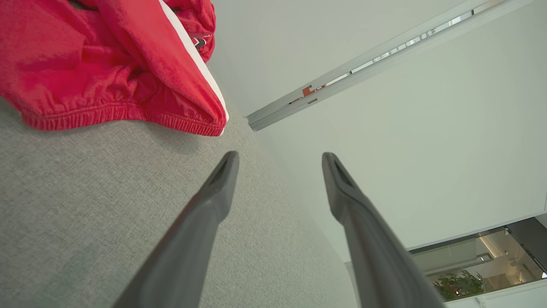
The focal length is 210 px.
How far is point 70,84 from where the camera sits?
0.14 meters

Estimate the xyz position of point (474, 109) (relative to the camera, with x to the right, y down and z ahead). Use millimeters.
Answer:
(658, -124, 655)

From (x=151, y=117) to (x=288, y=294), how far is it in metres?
0.32

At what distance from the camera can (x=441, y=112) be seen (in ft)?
2.31

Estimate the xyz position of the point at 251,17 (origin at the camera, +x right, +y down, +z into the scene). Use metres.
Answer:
(-0.062, -0.387, 0.614)

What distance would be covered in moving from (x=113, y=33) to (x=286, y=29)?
1.793 feet

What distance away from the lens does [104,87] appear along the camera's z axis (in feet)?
0.51

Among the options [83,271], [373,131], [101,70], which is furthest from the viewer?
[373,131]

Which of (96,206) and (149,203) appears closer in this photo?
(96,206)

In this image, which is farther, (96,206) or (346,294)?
(346,294)

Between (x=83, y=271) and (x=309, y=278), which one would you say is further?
(x=309, y=278)

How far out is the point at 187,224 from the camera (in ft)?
0.22

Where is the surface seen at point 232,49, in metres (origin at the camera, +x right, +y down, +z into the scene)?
(-0.128, -0.313, 0.667)

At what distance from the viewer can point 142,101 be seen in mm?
203

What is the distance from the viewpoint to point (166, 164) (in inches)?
8.60

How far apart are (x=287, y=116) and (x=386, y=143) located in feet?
1.27

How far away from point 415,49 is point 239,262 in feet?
2.45

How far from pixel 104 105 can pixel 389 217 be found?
1096 millimetres

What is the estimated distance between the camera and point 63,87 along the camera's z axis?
13.7 cm

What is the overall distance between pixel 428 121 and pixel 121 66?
0.88m

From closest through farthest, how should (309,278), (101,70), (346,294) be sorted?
1. (101,70)
2. (309,278)
3. (346,294)

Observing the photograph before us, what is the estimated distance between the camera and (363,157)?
0.81 m

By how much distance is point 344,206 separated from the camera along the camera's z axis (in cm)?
7.9
